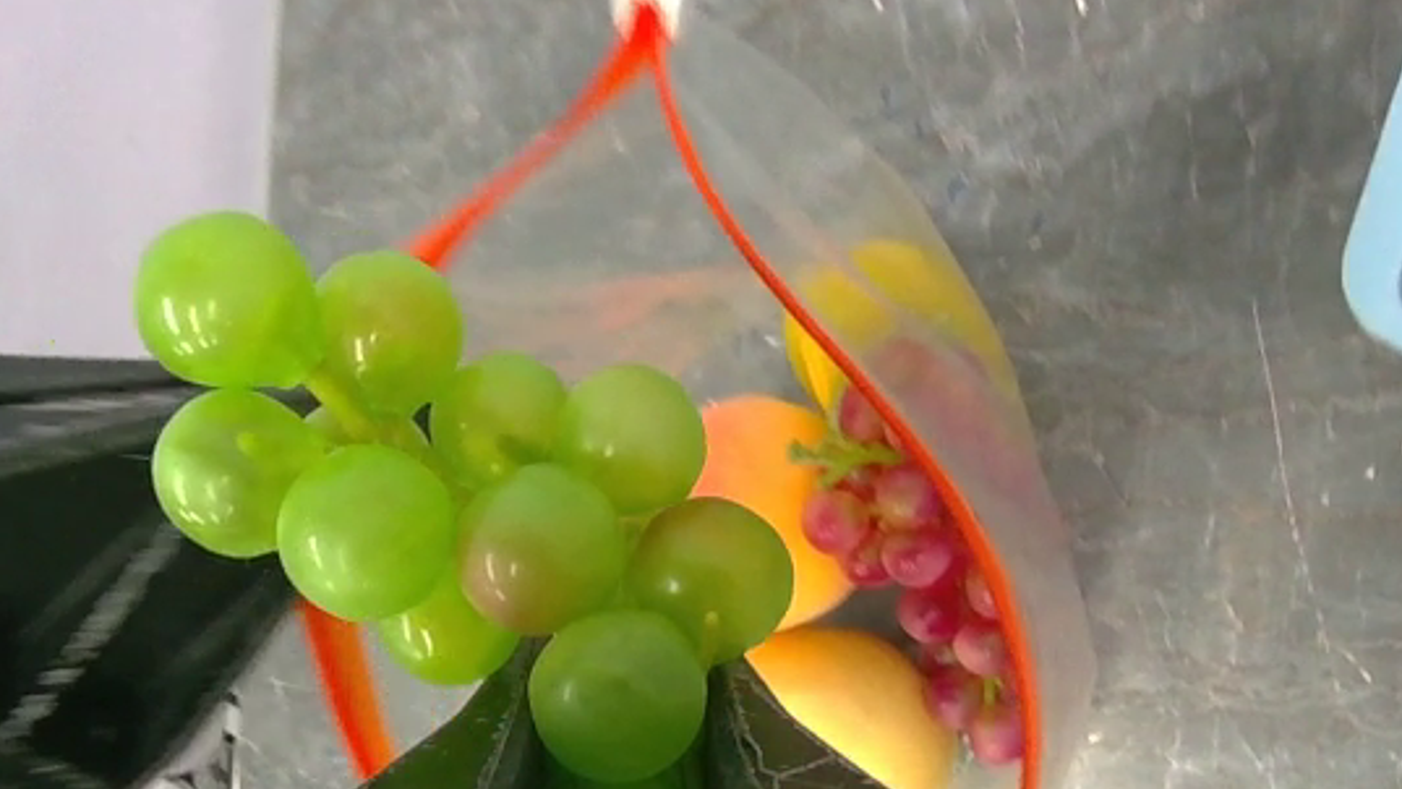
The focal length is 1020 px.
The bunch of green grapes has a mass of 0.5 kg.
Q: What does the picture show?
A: A gripper holds a bunch of green grapes over an orange-rimmed translucent bag with more fruit in it, on a grey surface.
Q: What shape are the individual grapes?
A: The grapes are round, like small balls.
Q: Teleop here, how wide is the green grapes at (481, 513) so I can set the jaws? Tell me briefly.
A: The real width of the green grapes at (481, 513) is roughly 0.019 m.
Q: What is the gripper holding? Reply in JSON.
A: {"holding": "bunch of green grapes"}
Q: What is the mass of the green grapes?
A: 0.5 kg
